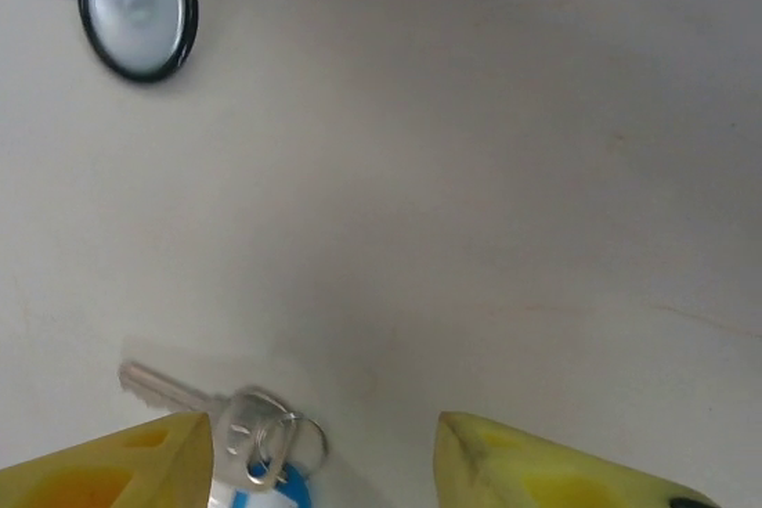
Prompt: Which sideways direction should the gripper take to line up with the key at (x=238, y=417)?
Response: Left

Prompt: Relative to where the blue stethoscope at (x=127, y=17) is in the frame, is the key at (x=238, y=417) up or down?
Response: Down

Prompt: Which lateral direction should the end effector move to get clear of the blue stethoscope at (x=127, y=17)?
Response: Right

